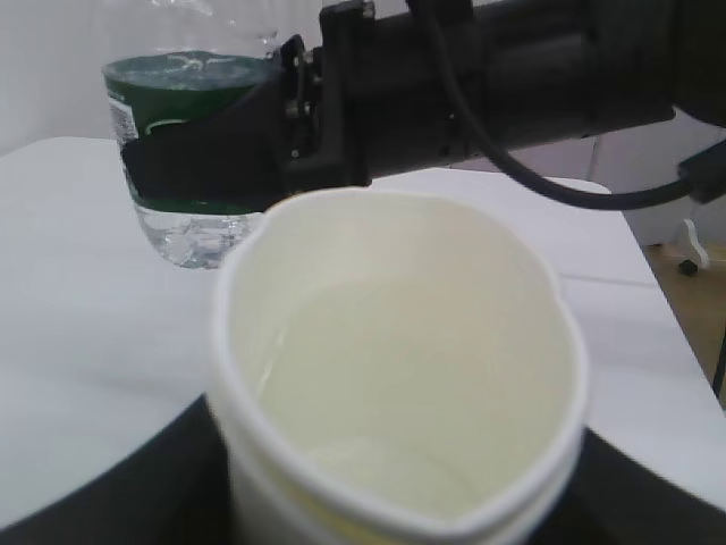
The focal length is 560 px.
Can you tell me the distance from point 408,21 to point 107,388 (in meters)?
0.222

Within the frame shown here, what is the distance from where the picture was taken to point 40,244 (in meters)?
0.405

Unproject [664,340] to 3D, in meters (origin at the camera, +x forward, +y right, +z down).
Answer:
(0.324, 0.173, 0.049)

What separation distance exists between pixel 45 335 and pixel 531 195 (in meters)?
0.392

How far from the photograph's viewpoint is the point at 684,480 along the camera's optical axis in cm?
23.9

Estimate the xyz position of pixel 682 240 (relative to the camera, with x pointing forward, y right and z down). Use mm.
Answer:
(1701, 964, -42)

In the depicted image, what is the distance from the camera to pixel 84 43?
2.009 ft

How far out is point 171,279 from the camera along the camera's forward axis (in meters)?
0.367

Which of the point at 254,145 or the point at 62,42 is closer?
the point at 254,145

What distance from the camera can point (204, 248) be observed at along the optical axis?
0.203 meters

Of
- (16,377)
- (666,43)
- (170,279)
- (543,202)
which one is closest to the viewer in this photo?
(666,43)

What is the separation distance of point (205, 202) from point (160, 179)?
1.6cm

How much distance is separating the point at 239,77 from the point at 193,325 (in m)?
0.185

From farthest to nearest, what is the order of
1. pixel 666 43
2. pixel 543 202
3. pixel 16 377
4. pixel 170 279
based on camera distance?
pixel 543 202 → pixel 170 279 → pixel 16 377 → pixel 666 43

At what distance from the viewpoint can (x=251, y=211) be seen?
19.4 centimetres

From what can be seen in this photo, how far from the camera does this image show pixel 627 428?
26.4 centimetres

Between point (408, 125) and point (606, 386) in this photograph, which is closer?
point (408, 125)

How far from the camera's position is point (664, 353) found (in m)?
0.313

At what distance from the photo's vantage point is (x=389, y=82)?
0.190m

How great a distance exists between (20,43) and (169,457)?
621 mm

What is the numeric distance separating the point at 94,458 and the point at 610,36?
0.848 ft

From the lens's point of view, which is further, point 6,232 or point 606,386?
point 6,232

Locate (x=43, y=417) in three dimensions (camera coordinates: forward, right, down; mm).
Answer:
(261, -148, 76)
